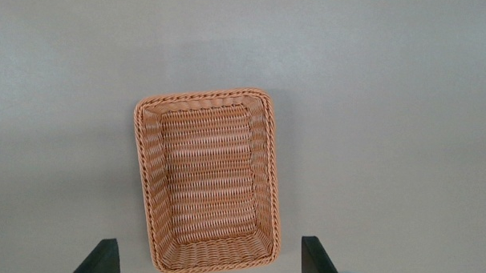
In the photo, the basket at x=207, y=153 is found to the left of the gripper.
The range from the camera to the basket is 601 mm.
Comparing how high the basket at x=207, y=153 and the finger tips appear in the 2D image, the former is higher.
